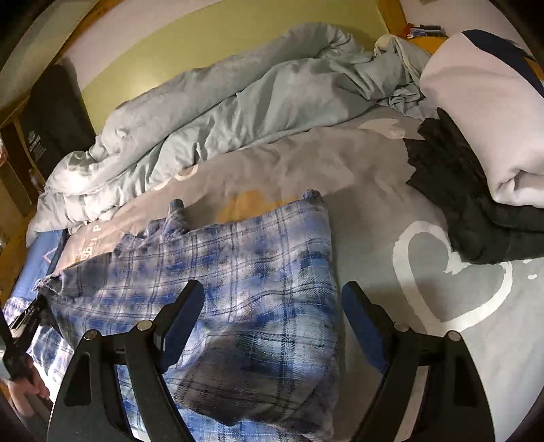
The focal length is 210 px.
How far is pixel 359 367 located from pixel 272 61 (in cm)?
62.2

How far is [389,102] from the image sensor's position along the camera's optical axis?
44.9cm

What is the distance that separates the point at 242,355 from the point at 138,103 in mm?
647

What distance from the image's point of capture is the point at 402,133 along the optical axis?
1.051 feet

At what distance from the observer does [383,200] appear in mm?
221

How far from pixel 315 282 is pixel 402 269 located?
8.2cm

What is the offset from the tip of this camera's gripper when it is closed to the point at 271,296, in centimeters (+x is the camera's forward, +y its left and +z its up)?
(3.0, 0.1, -1.9)

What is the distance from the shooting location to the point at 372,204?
8.80 inches

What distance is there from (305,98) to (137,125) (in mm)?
438

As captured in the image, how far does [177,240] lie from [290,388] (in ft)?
0.746

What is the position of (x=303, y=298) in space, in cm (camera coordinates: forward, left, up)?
(14.0, -2.3, -5.0)

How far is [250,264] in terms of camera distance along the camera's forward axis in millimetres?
202

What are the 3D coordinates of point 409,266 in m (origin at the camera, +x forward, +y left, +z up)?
(0.153, -0.122, -0.035)

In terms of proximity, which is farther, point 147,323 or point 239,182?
point 239,182

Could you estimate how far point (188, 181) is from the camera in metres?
0.436

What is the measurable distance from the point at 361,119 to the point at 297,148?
0.195 m

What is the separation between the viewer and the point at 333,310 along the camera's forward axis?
13.5 centimetres

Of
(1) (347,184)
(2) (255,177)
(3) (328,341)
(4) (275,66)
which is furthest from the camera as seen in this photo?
(4) (275,66)

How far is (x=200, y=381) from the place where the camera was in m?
0.096

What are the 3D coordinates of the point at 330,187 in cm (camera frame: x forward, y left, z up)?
(27.2, -8.0, 5.3)

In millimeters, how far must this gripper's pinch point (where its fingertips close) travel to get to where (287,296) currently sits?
26

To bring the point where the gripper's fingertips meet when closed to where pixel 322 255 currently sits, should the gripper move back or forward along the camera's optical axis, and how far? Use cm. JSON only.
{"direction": "forward", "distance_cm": 3.5}

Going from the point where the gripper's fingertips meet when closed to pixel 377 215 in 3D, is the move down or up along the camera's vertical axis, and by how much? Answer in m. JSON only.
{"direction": "up", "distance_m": 0.049}

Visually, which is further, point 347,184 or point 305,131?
point 305,131

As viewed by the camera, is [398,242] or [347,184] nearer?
[398,242]

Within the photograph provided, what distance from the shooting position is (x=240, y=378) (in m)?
0.099

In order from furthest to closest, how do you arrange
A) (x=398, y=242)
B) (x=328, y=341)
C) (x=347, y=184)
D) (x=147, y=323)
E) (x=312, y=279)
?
1. (x=347, y=184)
2. (x=398, y=242)
3. (x=312, y=279)
4. (x=328, y=341)
5. (x=147, y=323)
